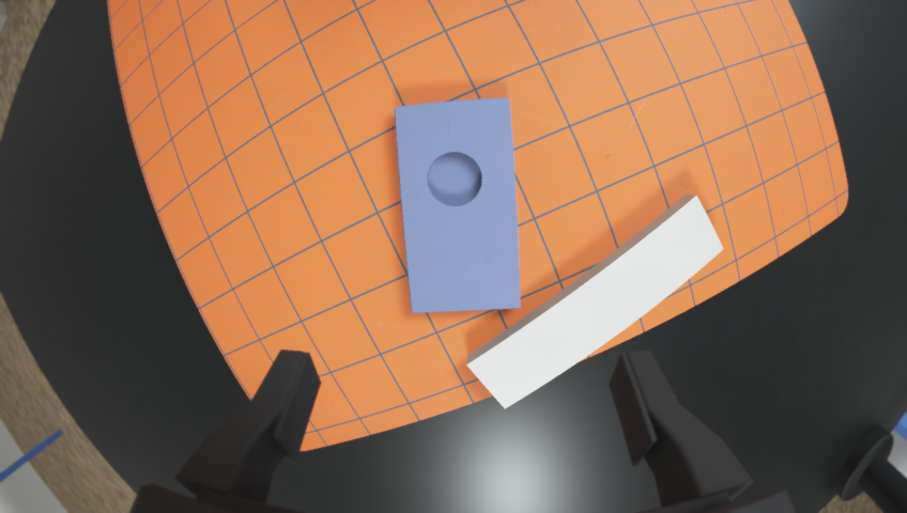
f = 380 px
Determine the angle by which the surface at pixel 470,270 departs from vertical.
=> ~90°
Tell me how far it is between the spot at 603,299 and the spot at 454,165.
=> ~96 mm
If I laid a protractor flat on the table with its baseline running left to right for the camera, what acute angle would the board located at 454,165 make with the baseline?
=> ~86°
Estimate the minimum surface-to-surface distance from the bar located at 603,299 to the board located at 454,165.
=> ~8 mm
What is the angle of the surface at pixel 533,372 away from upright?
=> ~90°
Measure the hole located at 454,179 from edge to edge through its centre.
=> ~25 mm
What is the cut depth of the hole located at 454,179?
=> ~5 mm
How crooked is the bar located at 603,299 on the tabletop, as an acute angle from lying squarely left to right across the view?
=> ~38°
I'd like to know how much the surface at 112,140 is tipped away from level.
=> ~0°
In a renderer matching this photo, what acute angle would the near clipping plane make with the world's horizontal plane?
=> ~12°
